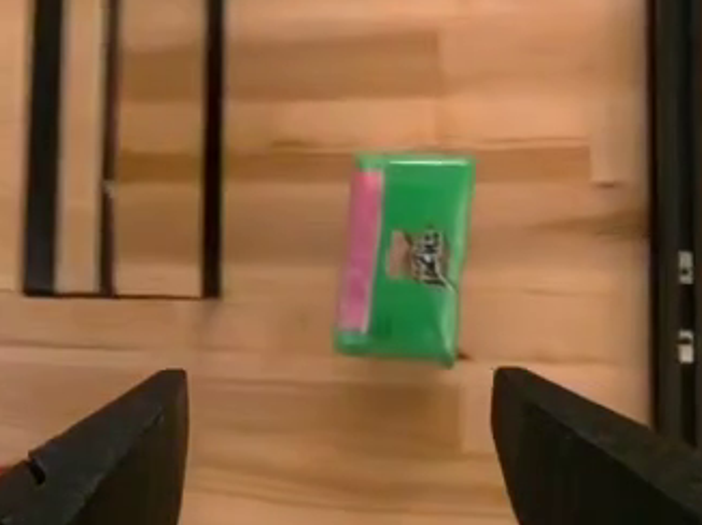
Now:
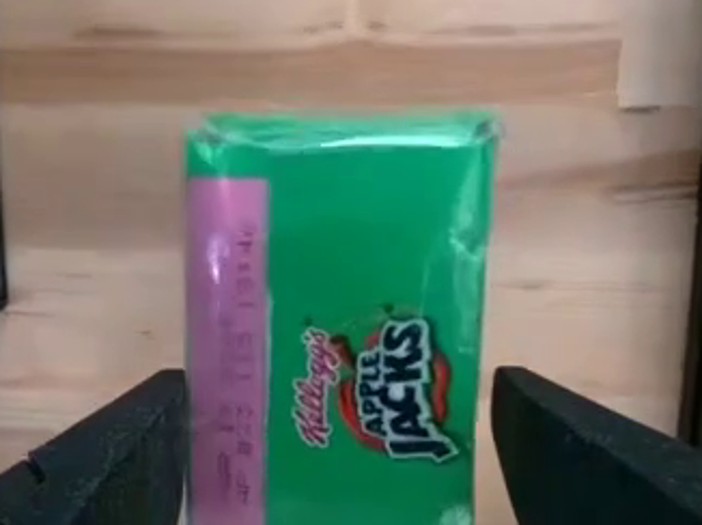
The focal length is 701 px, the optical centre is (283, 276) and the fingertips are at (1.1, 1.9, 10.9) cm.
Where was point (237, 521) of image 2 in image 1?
[358, 309]
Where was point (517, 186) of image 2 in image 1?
[533, 230]
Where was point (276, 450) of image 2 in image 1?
[378, 280]
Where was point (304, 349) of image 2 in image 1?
[393, 238]
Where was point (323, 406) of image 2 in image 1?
[398, 263]
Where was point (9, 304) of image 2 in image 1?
[222, 298]
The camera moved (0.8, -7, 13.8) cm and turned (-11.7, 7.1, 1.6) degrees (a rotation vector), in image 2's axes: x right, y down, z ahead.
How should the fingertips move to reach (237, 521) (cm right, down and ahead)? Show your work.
In image 1: (358, 309)
Lens distortion: small
Corrected for the turn = (358, 309) rotated by (11.7, -7.1, -1.6) degrees = (270, 164)
Parallax in y = 164 - 521 = -357 px
Pixels from centre = 164 - 276 = -112 px
Depth = (focal length · move down - pixels from centre · move ahead) / parallax = (701 · (-7) - (-112) · 13.8) / (-357) = (-4907 - (-1545.6)) / (-357) = -3361.4 / (-357) = 9.4 cm
Right of the camera = (x - centre x) · depth / focal length = (237 - 283) · 9.4 / 701 = -0.6 cm
Down from the camera = (y - centre y) · depth / focal length = (521 - 276) · 9.4 / 701 = 3.3 cm
From the fingertips = (right, down, depth) - fingertips = (-0.6, 3.3, 9.4) - (1.1, 1.9, 10.9) = (-1.7, 1.4, -1.5) cm
Is that point where the fingertips would close? yes
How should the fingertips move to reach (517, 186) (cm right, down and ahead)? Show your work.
In image 1: (533, 230)
Lens distortion: small
Corrected for the turn = (533, 230) rotated by (11.7, -7.1, -1.6) degrees = (442, 81)
Parallax in y = 81 - 186 = -105 px
Pixels from centre = 81 - 276 = -195 px
Depth = (focal length · move down - pixels from centre · move ahead) / parallax = (701 · (-7) - (-195) · 13.8) / (-105) = (-4907 - (-2691)) / (-105) = -2216 / (-105) = 21.1 cm
Right of the camera = (x - centre x) · depth / focal length = (517 - 283) · 21.1 / 701 = 7.0 cm
Down from the camera = (y - centre y) · depth / focal length = (186 - 276) · 21.1 / 701 = -2.7 cm
From the fingertips = (right, down, depth) - fingertips = (7.0, -2.7, 21.1) - (1.1, 1.9, 10.9) = (5.9, -4.6, 10.2) cm
Is that point where the fingertips would close? no
